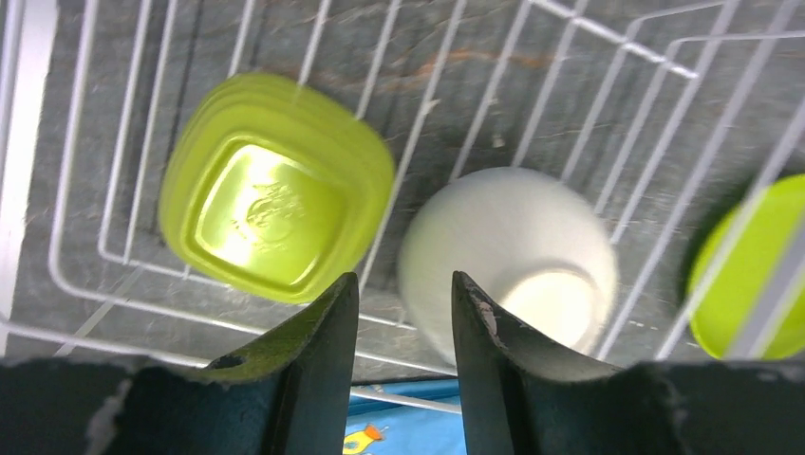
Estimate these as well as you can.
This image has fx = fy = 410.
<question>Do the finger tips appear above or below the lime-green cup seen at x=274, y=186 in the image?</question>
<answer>below</answer>
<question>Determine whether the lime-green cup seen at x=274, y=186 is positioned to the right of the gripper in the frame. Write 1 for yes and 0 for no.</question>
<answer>0</answer>
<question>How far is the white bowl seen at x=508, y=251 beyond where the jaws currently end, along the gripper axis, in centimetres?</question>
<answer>3 cm</answer>
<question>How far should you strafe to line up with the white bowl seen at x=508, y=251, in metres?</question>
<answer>right by 0.05 m</answer>
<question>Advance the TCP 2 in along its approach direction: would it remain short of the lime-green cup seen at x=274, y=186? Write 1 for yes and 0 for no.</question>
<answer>0</answer>
